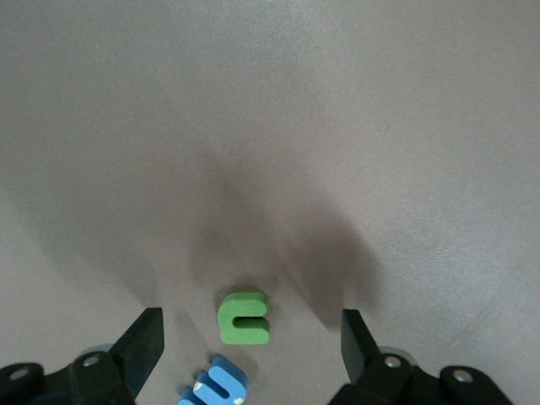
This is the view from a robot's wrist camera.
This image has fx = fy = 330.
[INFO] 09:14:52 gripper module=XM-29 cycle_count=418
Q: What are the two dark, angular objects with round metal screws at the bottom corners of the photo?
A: They are the black fingers of the gripper.
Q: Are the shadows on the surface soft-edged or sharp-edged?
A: Mostly soft-edged
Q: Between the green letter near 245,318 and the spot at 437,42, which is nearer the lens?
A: the spot at 437,42
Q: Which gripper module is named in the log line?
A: The log line names module XM-29.
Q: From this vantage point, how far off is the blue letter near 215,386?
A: ~6.5 inches
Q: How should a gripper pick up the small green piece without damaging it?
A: Close the fingers gently on its opposite outer sides and lift it straight up.
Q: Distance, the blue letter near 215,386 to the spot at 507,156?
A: ~6.8 inches
